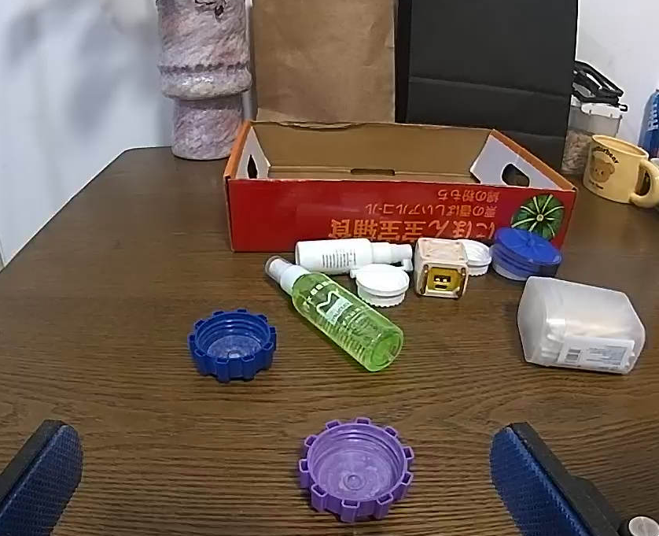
The camera is separated from the spot at (182,205) by 0.52 m.
Of the pair the spot at (448,204) and the spot at (101,301), the one farther out is the spot at (448,204).
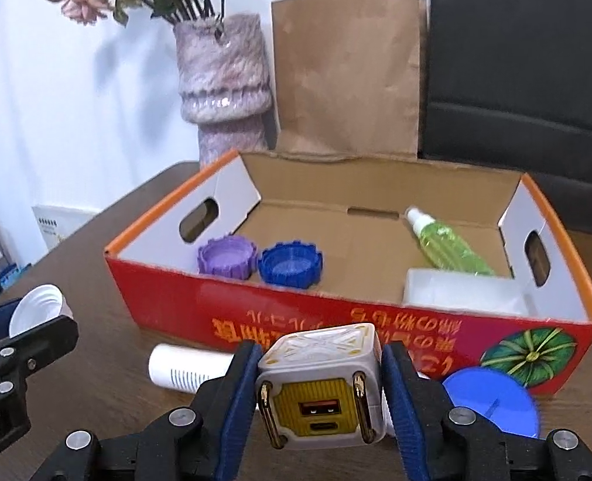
The camera is separated from the spot at (419,285) by 0.22 m.
Of the pair the spot at (375,415) and the spot at (481,195), the one farther out is the spot at (481,195).
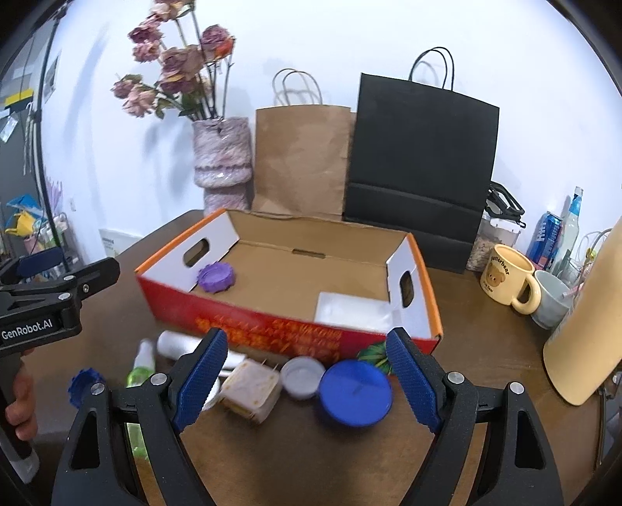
The camera is separated from the spot at (330,294) by 0.26 m.
Of the pair the spot at (500,369) and the spot at (372,65), the one farther out is the spot at (372,65).
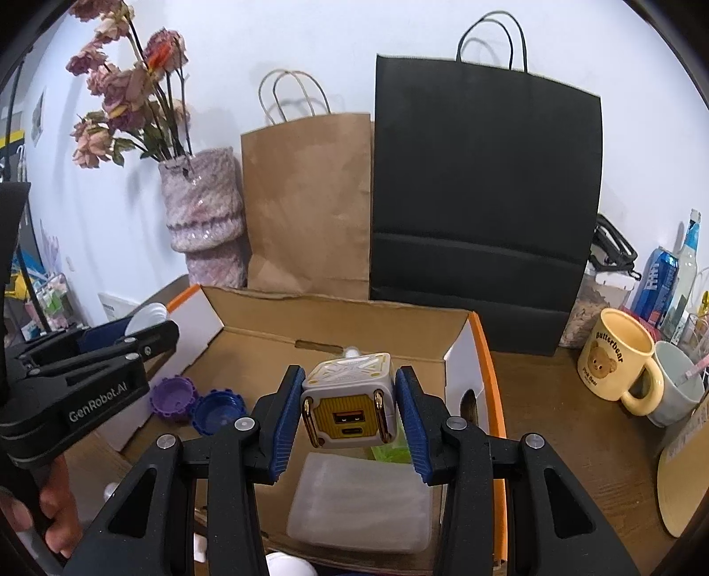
The camera is separated from the spot at (260,330) by 0.33 m.
Of the pair the spot at (304,484) and the spot at (499,352), the one farther out is the spot at (499,352).
